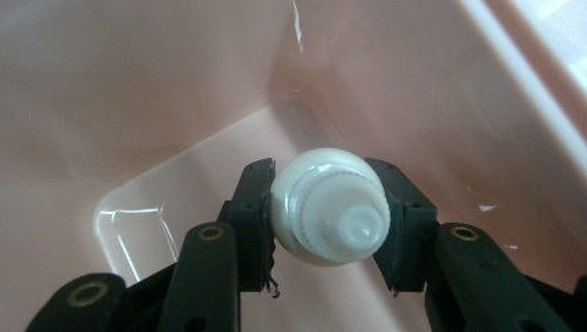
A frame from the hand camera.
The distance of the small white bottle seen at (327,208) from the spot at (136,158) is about 12.1 centimeters.
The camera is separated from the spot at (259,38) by 11.5 centimeters.
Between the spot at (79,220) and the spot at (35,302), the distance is 4.8 centimeters.
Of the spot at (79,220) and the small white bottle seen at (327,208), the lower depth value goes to the small white bottle seen at (327,208).
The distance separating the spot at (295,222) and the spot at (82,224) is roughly 14.8 centimeters.
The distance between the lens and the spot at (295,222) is 7.6 centimeters.
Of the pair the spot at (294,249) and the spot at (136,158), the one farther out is the spot at (136,158).
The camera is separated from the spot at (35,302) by 12.5 centimeters.
